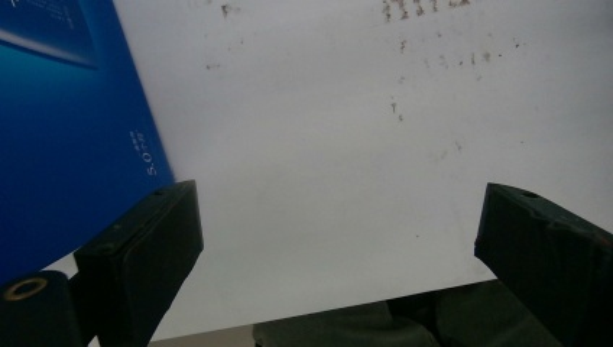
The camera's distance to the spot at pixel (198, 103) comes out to 10 inches.
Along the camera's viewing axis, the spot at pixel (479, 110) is 9 inches out.
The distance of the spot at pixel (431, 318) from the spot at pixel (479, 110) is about 13 inches.
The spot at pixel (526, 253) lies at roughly 3 inches from the camera.
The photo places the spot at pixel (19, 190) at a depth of 5 inches.
